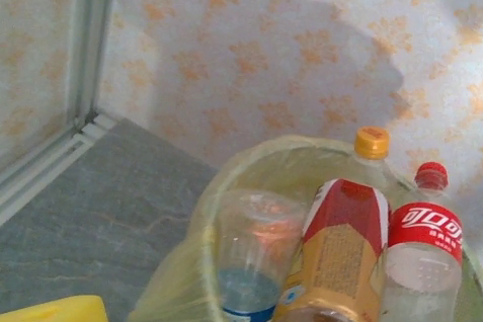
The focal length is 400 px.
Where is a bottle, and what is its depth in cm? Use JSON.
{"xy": [325, 317], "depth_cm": 23.1}
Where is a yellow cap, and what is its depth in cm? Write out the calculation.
Pixel: (373, 138)
Edge pixels: (354, 140), (388, 144)
Size in pixels = sqrt((388 - 354)**2 + (144 - 140)**2) = 34 px
Real size ~ 2.9 cm
Distance = focal length * real size / size in pixels = 400 * 2.9 / 34 = 34.1 cm
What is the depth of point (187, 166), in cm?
66.0
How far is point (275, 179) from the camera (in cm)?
37.4
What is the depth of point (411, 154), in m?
0.564
